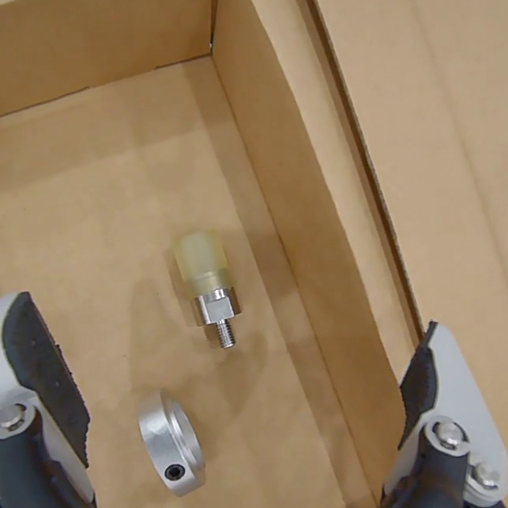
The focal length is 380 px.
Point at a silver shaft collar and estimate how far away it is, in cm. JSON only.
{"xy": [171, 452], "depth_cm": 15.8}
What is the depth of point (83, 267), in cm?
20.3
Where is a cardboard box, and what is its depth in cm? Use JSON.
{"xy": [1, 142], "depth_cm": 20.2}
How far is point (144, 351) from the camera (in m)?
0.204
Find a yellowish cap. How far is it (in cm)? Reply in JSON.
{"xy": [206, 283], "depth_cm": 18.9}
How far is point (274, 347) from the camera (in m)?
0.210
